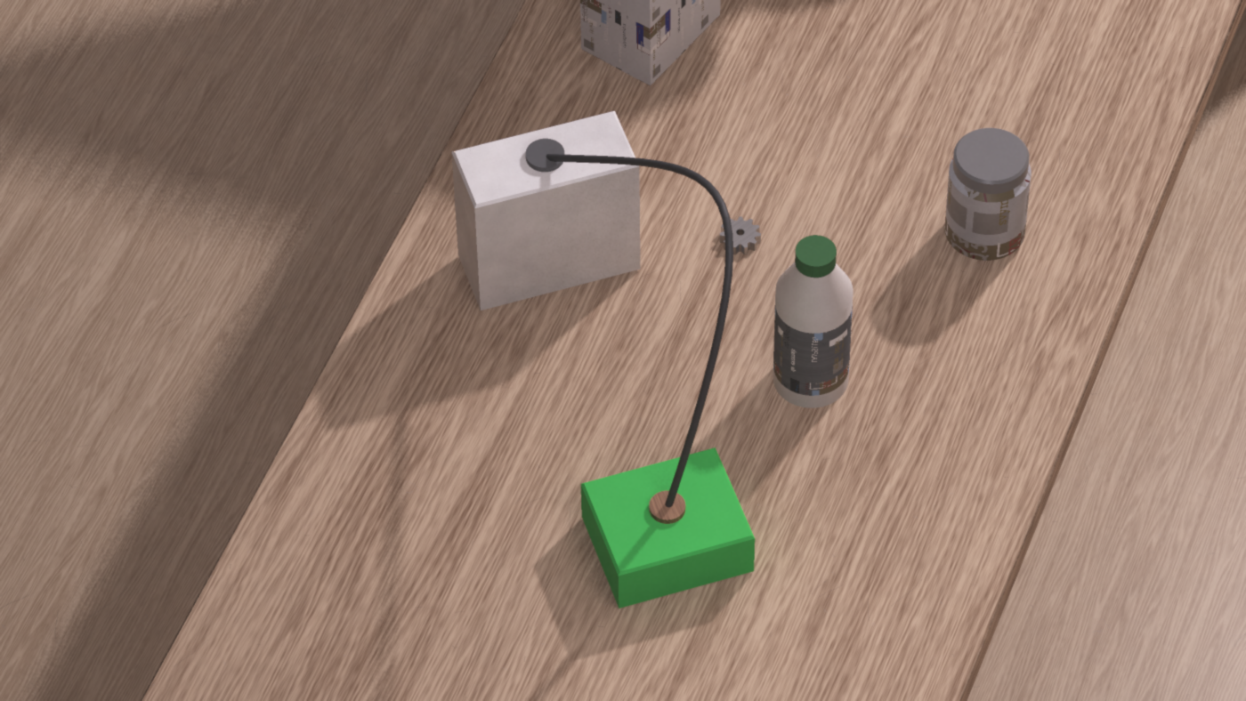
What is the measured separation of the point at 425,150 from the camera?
415.5cm

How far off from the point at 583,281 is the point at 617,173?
118mm

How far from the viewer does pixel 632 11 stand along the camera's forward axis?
3.314 metres

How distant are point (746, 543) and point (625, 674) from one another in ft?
0.425

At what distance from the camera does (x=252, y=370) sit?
13.065ft

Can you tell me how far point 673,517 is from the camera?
9.965 feet

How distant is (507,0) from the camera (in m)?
4.282

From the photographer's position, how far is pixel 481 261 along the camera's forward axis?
3178 mm

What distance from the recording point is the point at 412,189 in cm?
412.3

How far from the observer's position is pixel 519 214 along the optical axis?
10.336 ft

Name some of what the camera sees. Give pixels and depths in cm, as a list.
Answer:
- bottle [813,326]: 308.6 cm

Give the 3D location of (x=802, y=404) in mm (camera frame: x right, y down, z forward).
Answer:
(134, 40, 3159)

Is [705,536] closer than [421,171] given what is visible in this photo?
Yes

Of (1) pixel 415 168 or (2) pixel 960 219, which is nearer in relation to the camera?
(2) pixel 960 219

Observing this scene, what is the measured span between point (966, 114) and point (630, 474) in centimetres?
47.5

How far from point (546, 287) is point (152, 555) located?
0.761 m

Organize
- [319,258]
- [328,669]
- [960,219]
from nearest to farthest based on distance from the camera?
[328,669], [960,219], [319,258]

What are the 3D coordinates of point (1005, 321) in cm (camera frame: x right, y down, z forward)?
(29.1, -2.2, 321.2)
